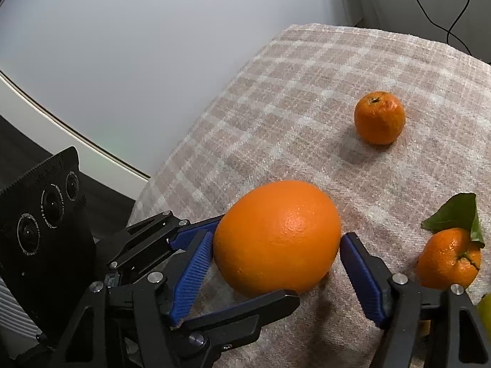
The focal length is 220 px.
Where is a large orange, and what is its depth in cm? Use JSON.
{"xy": [277, 238], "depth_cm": 9.4}
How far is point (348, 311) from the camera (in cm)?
10.9
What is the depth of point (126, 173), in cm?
26.7
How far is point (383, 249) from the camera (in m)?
0.12
